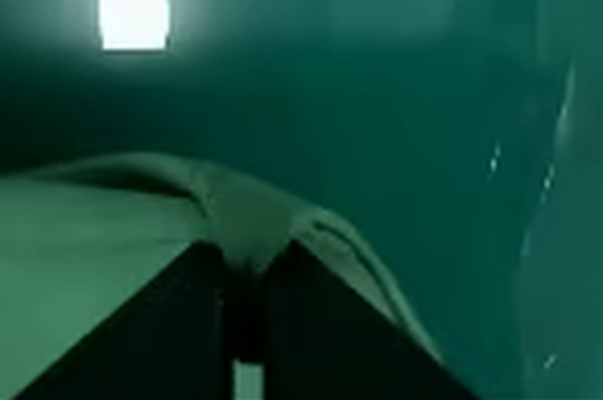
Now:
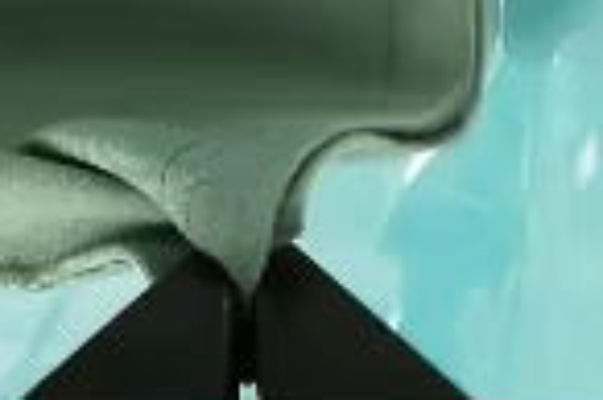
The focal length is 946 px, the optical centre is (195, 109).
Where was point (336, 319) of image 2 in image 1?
on the gripper
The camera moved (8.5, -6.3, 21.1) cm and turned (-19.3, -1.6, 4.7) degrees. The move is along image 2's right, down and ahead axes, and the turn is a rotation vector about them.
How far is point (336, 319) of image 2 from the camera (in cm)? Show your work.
Match in image 1: it moves with the camera, so can't triangulate
Depth by eye ≈ 12.8 cm
